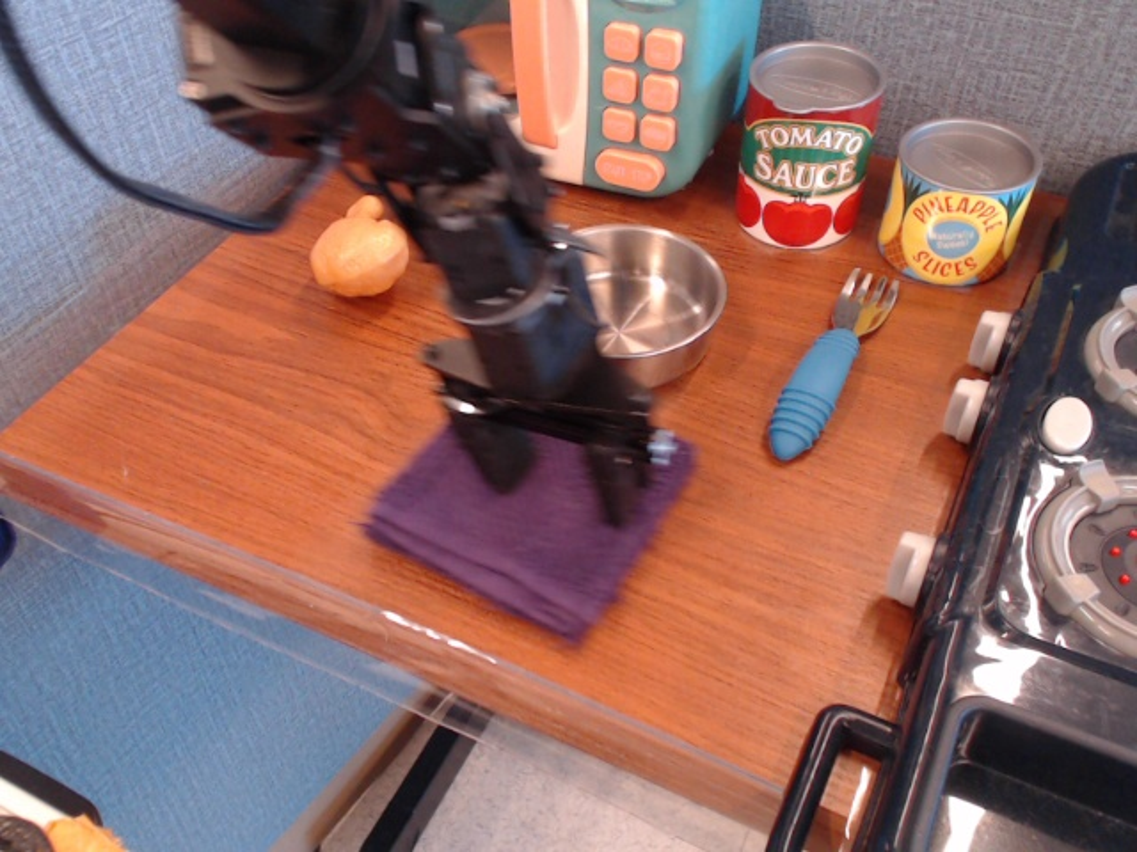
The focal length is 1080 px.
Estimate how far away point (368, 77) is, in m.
0.251
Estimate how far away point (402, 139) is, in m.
0.286
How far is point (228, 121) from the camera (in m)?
0.270
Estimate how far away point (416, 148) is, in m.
0.292
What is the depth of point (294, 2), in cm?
22.7
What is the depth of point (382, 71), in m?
0.265
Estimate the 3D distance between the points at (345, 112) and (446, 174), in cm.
4.7
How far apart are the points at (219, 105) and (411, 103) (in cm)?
4.8
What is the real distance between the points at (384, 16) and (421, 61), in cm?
4.6
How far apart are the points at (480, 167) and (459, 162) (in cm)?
1.0
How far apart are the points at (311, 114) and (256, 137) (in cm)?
2.1
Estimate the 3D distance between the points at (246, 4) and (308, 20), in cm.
1.5
